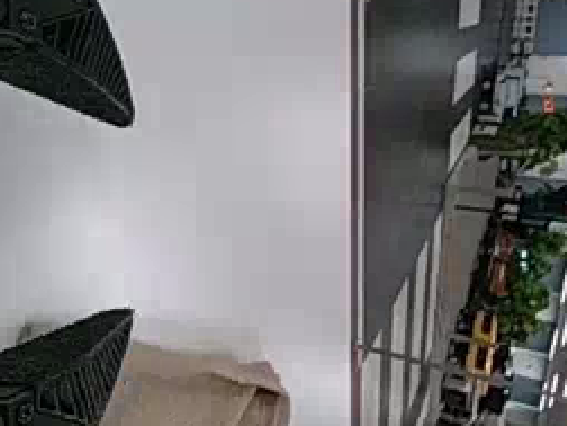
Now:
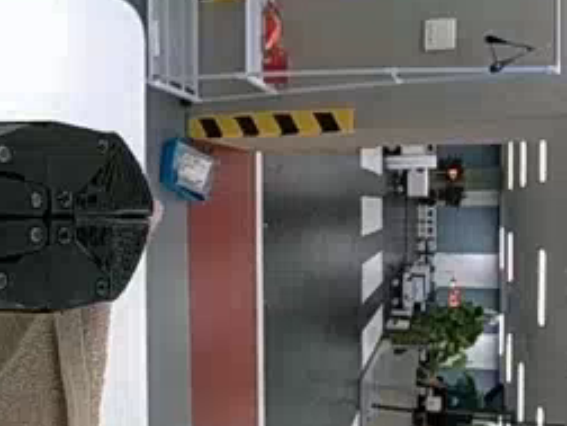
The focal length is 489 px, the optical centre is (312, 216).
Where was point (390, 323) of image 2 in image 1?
[477, 129]
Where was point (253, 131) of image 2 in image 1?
out of view
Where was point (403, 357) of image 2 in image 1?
[488, 163]
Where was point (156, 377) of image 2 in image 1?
hidden
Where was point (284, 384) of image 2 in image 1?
[380, 178]
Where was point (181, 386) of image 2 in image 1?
hidden
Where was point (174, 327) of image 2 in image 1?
hidden
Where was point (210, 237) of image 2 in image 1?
hidden
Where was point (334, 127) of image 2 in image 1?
out of view
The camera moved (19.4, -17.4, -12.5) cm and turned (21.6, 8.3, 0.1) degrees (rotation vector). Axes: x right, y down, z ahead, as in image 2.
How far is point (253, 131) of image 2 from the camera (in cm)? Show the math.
Same point in image 1: out of view, so can't triangulate
Depth by eye ≈ 225.0 cm
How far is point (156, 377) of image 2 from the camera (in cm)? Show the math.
Same point in image 1: hidden, so can't triangulate
Depth by eye ≈ 210.1 cm
